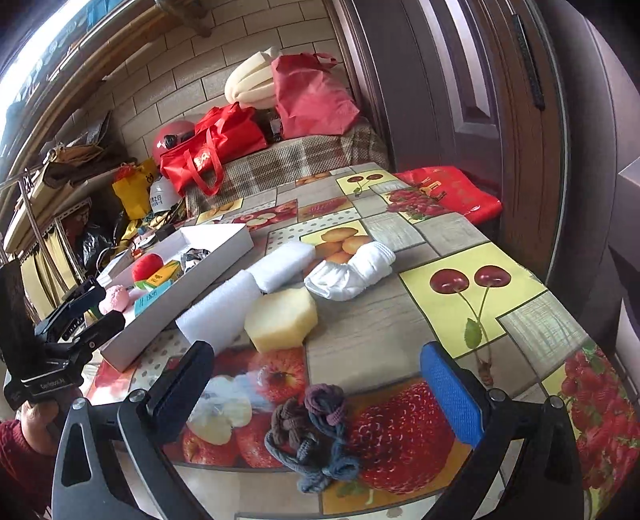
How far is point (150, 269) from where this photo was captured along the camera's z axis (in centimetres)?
35.6

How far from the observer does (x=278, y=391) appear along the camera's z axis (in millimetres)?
174

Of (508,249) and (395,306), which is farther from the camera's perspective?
(508,249)

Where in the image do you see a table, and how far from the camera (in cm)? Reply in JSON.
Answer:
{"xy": [400, 239], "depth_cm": 29.6}

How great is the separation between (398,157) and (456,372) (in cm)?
80.5

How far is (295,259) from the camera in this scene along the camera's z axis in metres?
0.30

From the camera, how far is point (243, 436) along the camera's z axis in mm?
146

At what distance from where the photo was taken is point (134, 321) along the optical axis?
0.24 metres

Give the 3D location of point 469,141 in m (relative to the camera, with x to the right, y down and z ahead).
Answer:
(0.430, -0.366, 0.526)

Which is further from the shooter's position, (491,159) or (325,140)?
(325,140)

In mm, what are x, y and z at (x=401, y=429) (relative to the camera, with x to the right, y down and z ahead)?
(53, 99, 125)

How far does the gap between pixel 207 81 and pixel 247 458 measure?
4.348ft

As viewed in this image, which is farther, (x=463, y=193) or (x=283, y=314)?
(x=463, y=193)

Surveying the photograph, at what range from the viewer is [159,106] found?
2.773ft

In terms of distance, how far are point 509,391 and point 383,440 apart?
91mm

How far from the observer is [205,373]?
9.4cm

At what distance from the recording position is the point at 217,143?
69.3cm

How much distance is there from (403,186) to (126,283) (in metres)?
0.62
